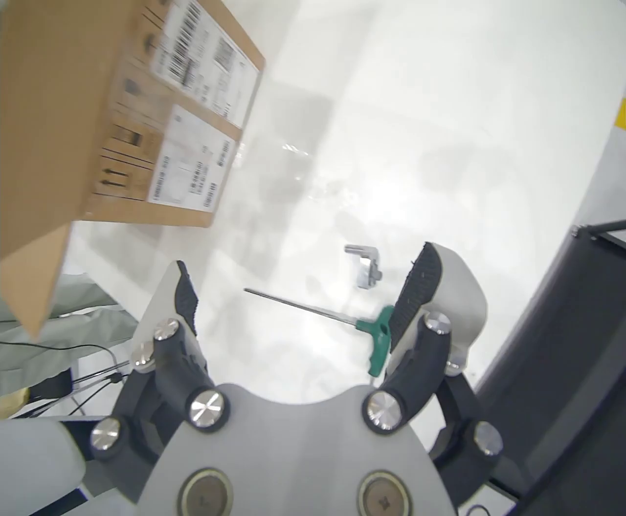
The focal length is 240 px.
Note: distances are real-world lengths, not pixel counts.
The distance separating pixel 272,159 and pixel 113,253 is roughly 14 inches.
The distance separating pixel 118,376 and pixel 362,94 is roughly 68 inches.
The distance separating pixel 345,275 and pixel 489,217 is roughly 6 inches.
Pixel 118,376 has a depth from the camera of 49 inches.
